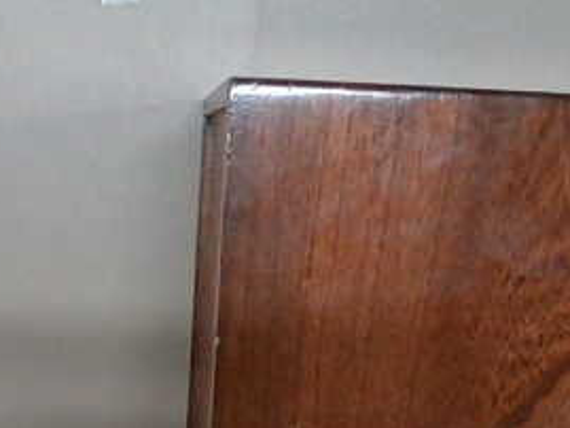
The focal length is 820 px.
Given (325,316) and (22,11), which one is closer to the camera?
(325,316)

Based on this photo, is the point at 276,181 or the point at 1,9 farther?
the point at 1,9

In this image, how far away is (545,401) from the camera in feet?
1.255

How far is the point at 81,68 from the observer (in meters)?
0.535

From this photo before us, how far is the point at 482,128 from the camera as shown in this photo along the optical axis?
366mm

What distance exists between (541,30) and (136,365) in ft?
1.150

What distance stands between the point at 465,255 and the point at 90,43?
29.3 cm

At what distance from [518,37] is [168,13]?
9.10 inches

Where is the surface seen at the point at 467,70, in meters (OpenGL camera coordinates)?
(0.117, 0.094, -0.578)

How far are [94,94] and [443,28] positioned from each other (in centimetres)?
23.4

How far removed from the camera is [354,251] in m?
0.361

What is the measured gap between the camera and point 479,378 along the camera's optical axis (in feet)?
1.234

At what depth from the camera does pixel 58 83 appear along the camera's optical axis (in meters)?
0.533

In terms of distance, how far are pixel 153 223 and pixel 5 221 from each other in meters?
0.101

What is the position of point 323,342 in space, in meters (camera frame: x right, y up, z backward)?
(0.016, -0.056, -0.363)

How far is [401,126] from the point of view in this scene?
36.0 centimetres

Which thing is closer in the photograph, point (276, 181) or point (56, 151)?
point (276, 181)

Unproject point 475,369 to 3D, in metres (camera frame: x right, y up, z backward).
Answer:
(0.082, -0.069, -0.376)

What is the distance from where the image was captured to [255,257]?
0.355 m

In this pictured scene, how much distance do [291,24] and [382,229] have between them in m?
0.236

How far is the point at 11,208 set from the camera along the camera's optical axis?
0.535 meters
